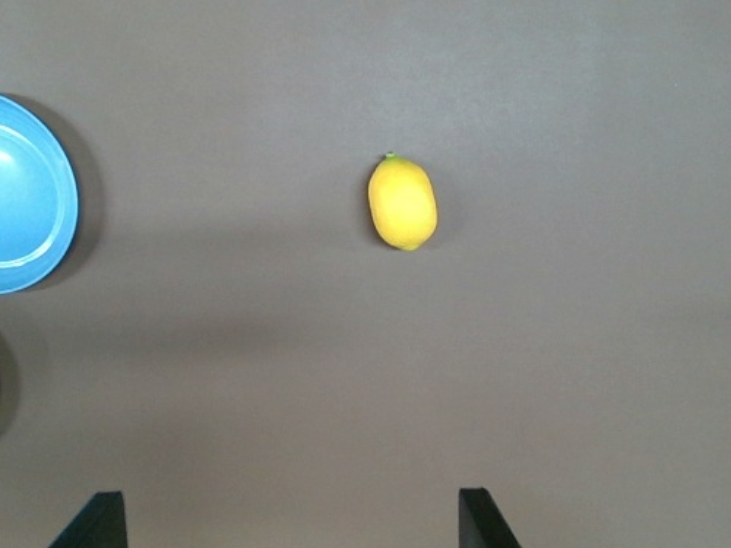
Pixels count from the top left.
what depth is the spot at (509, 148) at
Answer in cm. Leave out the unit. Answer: 56.8
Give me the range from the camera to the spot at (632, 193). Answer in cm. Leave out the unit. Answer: 58.2
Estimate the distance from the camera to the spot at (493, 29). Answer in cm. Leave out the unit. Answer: 54.5
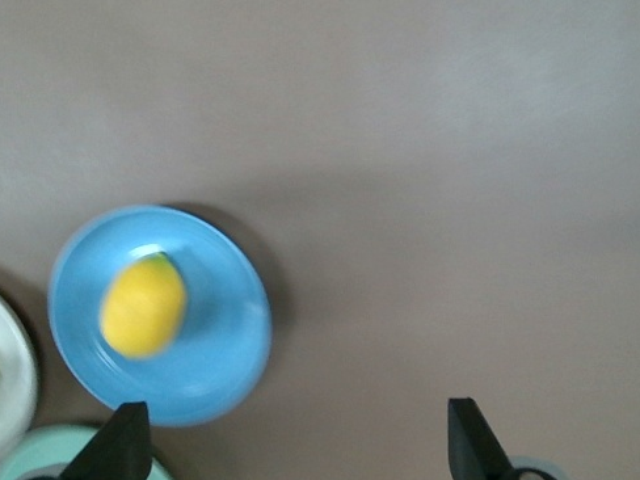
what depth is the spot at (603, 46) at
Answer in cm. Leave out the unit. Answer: 37.9
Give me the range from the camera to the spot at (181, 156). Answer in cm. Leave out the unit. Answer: 44.6
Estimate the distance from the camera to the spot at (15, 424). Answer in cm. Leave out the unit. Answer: 50.3
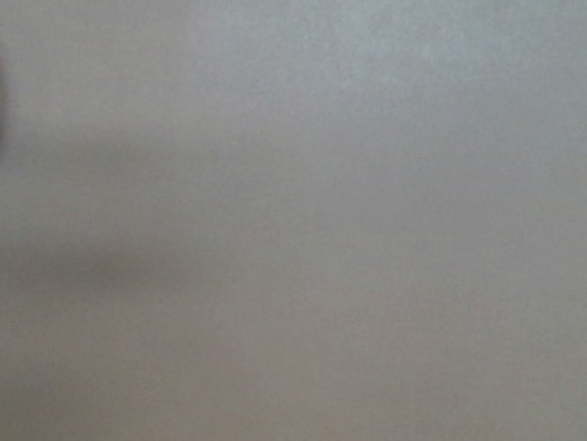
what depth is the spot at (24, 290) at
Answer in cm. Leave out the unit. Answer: 58.9
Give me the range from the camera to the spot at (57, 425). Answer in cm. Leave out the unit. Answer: 61.8
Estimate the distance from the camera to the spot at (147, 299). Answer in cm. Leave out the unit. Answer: 59.8
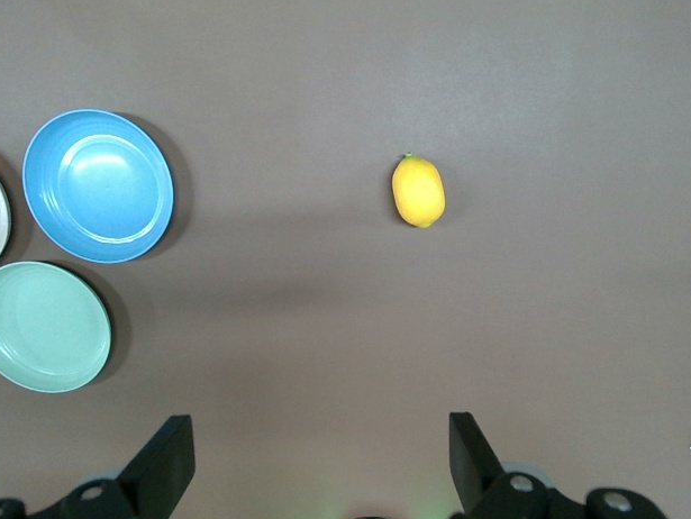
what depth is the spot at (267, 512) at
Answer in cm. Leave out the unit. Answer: 69.9
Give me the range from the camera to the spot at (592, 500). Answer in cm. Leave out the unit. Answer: 9.6
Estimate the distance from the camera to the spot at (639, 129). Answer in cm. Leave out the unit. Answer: 53.3
